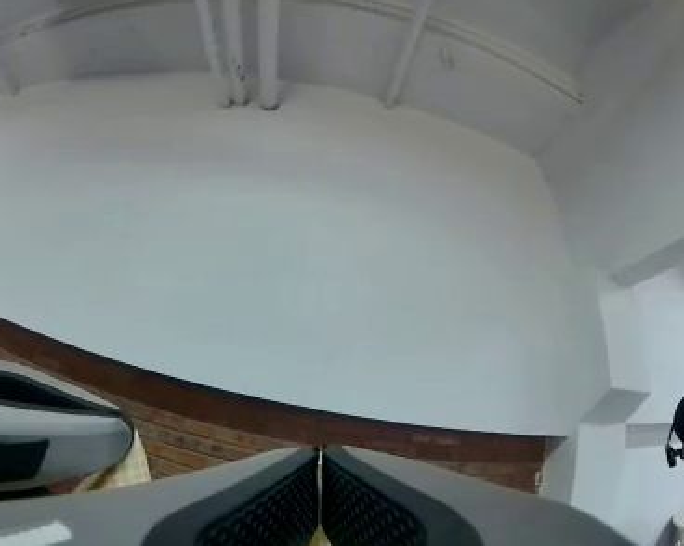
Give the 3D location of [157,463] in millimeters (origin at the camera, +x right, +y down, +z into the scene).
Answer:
(-668, 674, 749)

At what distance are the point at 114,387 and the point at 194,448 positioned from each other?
1.309 feet

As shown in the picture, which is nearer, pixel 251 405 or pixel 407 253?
pixel 251 405

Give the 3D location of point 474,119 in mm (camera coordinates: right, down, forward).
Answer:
(804, -942, 1555)

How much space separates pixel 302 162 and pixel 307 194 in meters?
0.18

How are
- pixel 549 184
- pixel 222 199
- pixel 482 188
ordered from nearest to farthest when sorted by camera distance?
pixel 222 199
pixel 482 188
pixel 549 184

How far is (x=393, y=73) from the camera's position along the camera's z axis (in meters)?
1.39

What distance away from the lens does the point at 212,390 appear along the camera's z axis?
897 millimetres

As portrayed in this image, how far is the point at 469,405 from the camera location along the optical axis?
0.91m

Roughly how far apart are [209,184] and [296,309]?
65.7 cm

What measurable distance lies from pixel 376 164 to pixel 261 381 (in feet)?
3.49

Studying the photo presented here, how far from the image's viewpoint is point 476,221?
127.5 cm

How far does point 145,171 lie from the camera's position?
3.535 ft

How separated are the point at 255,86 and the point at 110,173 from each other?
84.8cm

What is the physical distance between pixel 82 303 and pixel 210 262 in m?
0.53

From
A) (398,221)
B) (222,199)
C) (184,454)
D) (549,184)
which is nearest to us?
(184,454)

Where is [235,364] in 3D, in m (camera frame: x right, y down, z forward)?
(-0.344, 0.292, 0.830)

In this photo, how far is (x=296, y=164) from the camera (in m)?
1.21

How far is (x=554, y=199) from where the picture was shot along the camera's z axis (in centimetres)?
149.4

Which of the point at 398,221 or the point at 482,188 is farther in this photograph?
the point at 482,188

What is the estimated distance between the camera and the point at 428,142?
4.761 ft

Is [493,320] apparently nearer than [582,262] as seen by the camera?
Yes

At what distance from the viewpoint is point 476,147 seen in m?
1.53
